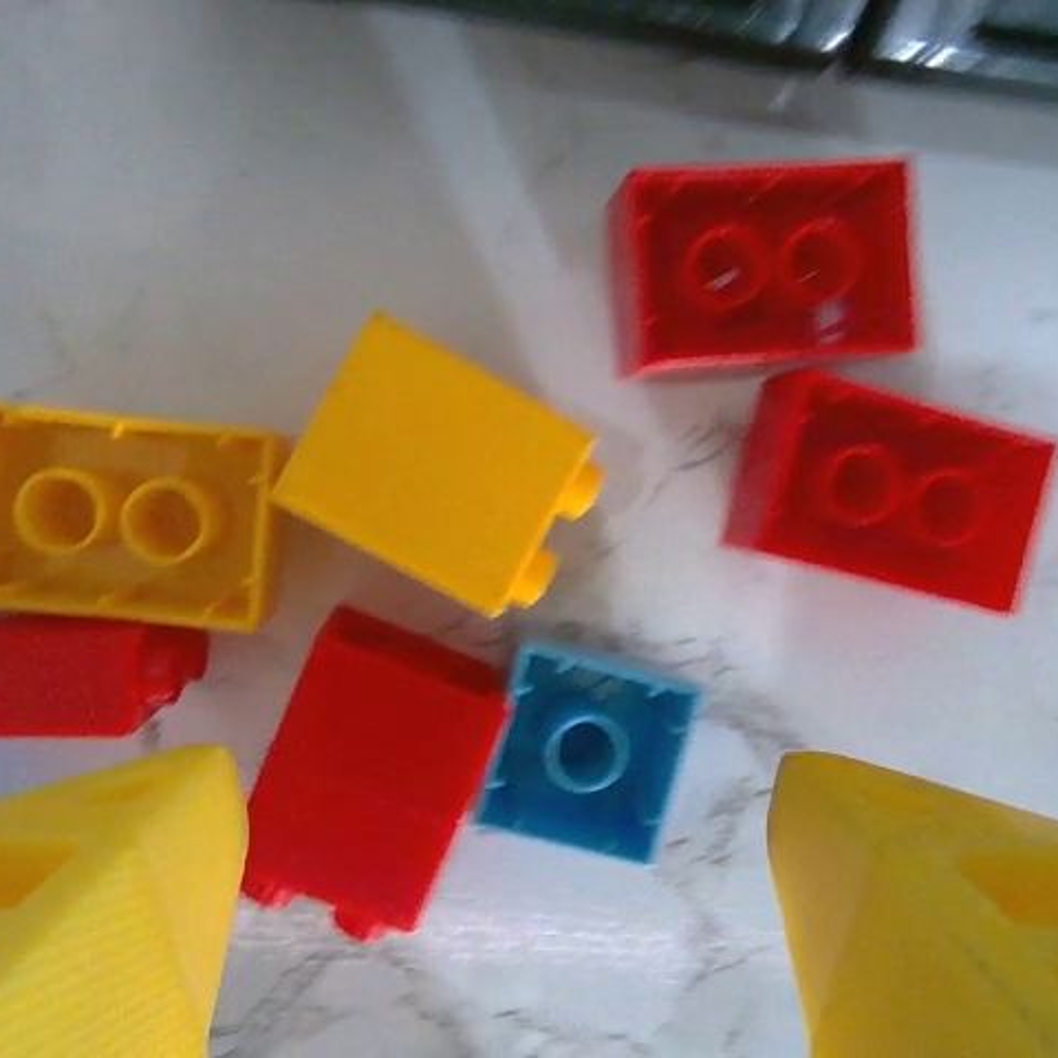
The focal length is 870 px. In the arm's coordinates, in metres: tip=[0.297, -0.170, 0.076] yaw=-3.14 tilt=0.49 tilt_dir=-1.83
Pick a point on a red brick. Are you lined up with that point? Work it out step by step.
Red brick: pixel (375, 761)
Going straight down, the gripper lands at: (477, 711)
Offset right in the picture: about -0.015 m
Offset up in the picture: about -0.008 m
Picture right, in the arm's axes = (cos(yaw), sin(yaw)) = (cos(-3.14), sin(-3.14)) = (-1.000, -0.002)
Picture up, in the arm's axes = (-sin(yaw), cos(yaw)) = (0.002, -1.000)
Move = offset right * picture right + offset up * picture up = -0.015 * (-1.000, -0.002) + (-0.008) * (0.002, -1.000) = (0.015, 0.008) m
Target = tip + move = (0.297, -0.170) + (0.015, 0.008) = (0.312, -0.162) m
Distance to move = sqrt(0.015^2 + 0.008^2) = 0.017 m
Lined up (within 0.02 m)? 0.017 < 0.02, so yes
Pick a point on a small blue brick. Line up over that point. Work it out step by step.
Small blue brick: pixel (585, 750)
Going straight down, the gripper lands at: (477, 711)
Offset right in the picture: about 0.019 m
Offset up in the picture: about -0.011 m
Picture right, in the arm's axes = (cos(yaw), sin(yaw)) = (cos(-3.14), sin(-3.14)) = (-1.000, -0.002)
Picture up, in the arm's axes = (-sin(yaw), cos(yaw)) = (0.002, -1.000)
Move = offset right * picture right + offset up * picture up = 0.019 * (-1.000, -0.002) + (-0.011) * (0.002, -1.000) = (-0.019, 0.011) m
Target = tip + move = (0.297, -0.170) + (-0.019, 0.011) = (0.278, -0.159) m
Distance to move = sqrt((-0.019)^2 + 0.011^2) = 0.022 m
Lined up before moving (within 0.02 m)? 0.022 >= 0.02, so no
